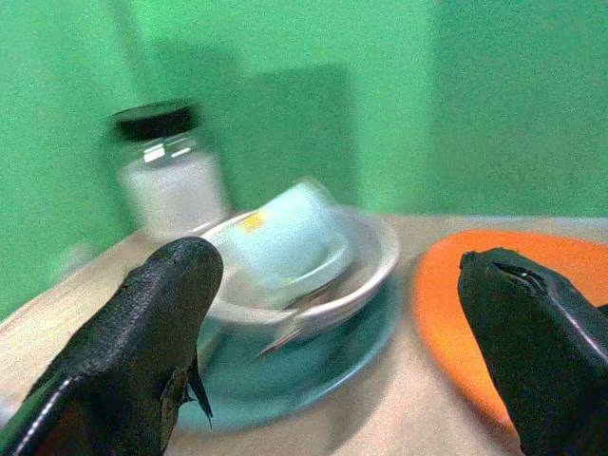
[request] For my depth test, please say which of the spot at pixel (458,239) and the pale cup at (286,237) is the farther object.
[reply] The spot at pixel (458,239), I'd say.
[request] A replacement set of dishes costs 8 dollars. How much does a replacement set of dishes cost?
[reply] 8 dollars
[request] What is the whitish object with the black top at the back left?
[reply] A jar with a lid
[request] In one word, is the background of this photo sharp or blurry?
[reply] Blurry
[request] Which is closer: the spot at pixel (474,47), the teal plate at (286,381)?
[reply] The teal plate at (286,381) is nearer.
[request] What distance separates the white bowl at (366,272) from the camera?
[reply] It's 10.4 in away.
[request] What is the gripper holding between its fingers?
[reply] The gripper isn't holding anything.
